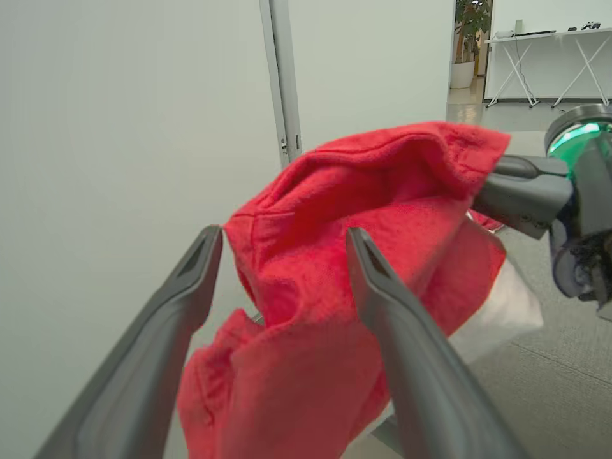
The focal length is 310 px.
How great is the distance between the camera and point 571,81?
3.210 metres

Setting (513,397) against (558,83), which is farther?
(558,83)

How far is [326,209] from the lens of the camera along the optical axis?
116 millimetres

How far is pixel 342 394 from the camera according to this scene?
0.394ft

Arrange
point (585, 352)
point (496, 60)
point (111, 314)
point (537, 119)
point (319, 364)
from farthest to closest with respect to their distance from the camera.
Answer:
1. point (496, 60)
2. point (537, 119)
3. point (111, 314)
4. point (585, 352)
5. point (319, 364)

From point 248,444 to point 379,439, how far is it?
612 mm

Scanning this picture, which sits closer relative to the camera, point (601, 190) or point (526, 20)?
point (601, 190)

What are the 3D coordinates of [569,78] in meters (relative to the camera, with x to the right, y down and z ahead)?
(2.666, -1.532, 3.211)

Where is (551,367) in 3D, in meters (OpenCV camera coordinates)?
(0.276, 0.155, 0.367)

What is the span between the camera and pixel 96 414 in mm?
51

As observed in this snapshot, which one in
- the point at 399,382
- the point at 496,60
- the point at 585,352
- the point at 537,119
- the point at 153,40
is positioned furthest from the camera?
the point at 496,60

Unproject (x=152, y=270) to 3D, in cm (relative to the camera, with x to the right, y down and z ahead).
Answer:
(-29.7, 8.0, 57.8)

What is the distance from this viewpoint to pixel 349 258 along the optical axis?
0.325ft

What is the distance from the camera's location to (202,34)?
0.536 metres

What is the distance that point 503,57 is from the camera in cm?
351.4

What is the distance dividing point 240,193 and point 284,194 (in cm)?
60.6

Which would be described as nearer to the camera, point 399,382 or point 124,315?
point 399,382

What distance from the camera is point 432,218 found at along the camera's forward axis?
0.417 ft

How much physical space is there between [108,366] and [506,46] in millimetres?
4530

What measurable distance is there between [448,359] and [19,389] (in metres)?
0.663

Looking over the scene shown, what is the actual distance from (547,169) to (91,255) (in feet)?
1.918

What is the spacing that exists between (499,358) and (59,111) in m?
0.670

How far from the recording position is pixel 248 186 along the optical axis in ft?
2.330
